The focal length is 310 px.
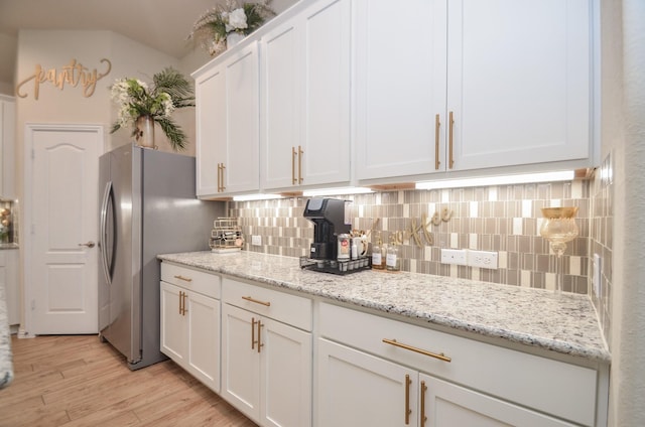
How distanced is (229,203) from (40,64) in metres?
2.45

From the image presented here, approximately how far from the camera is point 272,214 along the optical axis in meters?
2.56

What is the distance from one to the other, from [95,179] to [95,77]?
1071 millimetres

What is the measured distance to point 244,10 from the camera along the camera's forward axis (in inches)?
92.0

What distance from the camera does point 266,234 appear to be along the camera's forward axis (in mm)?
2613

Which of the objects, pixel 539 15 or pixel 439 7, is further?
pixel 439 7

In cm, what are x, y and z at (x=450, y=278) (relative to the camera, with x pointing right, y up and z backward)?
(64, -32, -154)

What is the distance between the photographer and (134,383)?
7.34 feet

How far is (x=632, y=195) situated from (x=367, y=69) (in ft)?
4.13

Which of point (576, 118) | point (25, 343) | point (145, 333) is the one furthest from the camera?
point (25, 343)

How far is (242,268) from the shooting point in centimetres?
184

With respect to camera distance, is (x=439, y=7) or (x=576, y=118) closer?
(x=576, y=118)

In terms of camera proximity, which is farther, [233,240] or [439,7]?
[233,240]

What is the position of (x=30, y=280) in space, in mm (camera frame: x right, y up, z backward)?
(-2981, -685, -3150)

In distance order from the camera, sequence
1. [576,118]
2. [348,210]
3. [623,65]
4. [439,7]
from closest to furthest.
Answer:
1. [623,65]
2. [576,118]
3. [439,7]
4. [348,210]

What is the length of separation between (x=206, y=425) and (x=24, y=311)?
2742mm

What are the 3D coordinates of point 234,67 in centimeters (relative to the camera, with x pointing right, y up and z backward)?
(-66, 109, -231)

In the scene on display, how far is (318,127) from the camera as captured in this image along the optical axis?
177cm

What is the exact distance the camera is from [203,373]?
2.02 meters

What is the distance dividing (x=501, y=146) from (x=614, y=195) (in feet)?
1.78

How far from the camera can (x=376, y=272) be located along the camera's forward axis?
1707 millimetres

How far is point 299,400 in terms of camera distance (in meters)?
1.40

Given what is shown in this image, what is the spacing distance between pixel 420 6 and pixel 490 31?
34 cm
